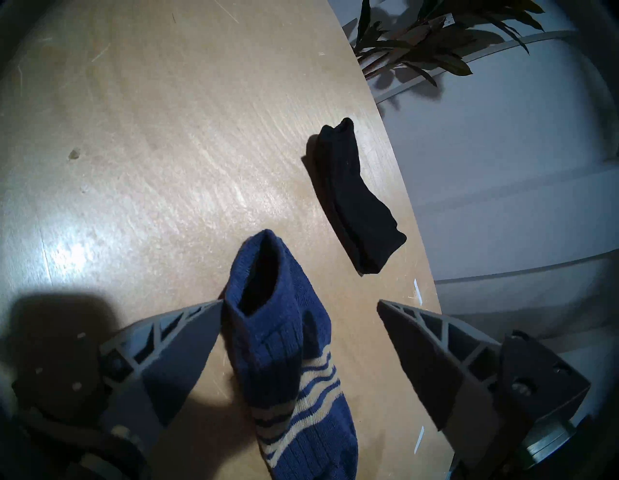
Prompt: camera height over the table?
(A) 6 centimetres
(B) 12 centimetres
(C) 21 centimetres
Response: (B)

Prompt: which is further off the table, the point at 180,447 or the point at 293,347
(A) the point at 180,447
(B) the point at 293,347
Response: (B)

